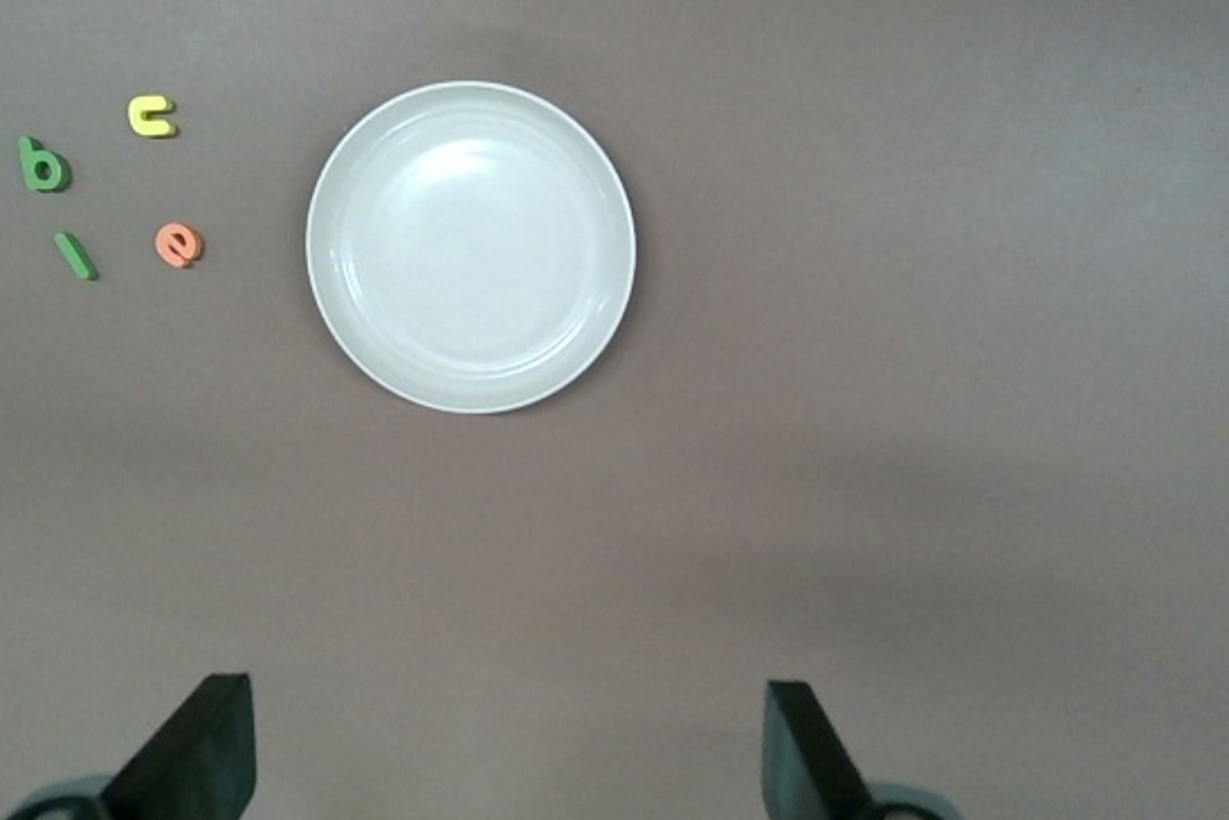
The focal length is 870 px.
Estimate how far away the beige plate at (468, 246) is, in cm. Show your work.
Actual span ≈ 20.1 cm
Edge pixels: (471, 82), (471, 414)
Span in pixels = 414 − 82 = 332 px
Depth = focal length × actual span / span in pixels = 870 × 20.1 / 332 = 52.7 cm
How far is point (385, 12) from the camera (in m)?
0.520
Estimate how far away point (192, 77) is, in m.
0.531
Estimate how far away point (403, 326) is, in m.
0.553
